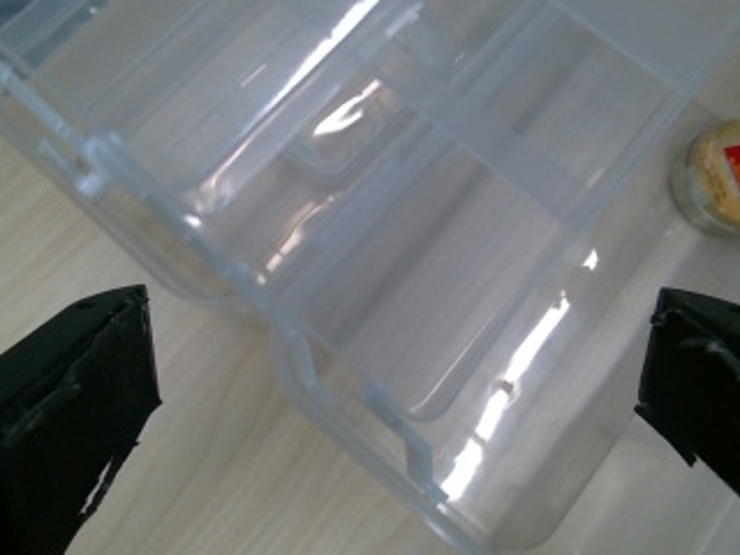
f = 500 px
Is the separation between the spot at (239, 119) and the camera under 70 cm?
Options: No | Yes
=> Yes
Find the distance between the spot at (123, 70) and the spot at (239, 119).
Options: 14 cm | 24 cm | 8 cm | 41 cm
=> 8 cm
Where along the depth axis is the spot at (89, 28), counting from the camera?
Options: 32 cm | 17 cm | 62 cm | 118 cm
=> 32 cm
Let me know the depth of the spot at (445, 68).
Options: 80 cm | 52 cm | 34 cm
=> 34 cm
